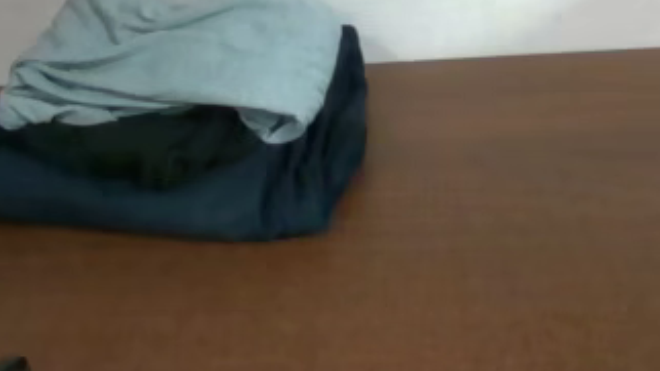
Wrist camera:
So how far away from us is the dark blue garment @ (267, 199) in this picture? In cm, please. 39.6 centimetres
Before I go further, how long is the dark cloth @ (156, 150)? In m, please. 0.134 metres
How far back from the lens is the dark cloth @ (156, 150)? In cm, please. 40.6 centimetres
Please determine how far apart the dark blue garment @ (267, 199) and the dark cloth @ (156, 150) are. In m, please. 0.076 metres
